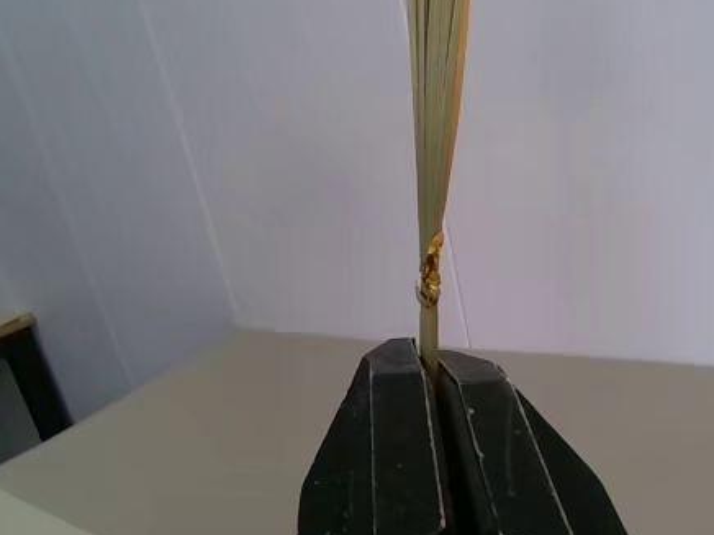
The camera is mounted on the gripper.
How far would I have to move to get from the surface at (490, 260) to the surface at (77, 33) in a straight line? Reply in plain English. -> Taking depth into account, the surface at (490, 260) and the surface at (77, 33) are 0.675 m apart.
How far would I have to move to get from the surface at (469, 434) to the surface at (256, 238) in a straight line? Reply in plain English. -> Taking depth into account, the surface at (469, 434) and the surface at (256, 238) are 0.802 m apart.
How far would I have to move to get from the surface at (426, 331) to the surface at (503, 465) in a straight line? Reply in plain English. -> Taking depth into account, the surface at (426, 331) and the surface at (503, 465) are 0.030 m apart.
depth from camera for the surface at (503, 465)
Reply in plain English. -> The surface at (503, 465) is at a depth of 0.064 m.
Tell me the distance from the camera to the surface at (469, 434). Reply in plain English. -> In this image, the depth of the surface at (469, 434) is roughly 0.069 m.
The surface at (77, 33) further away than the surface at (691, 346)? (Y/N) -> Y
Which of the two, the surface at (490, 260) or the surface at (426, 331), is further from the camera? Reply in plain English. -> Looking at the surface at (490, 260) and the surface at (426, 331), the one further back is the surface at (490, 260).
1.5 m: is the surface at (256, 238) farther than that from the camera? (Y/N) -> N
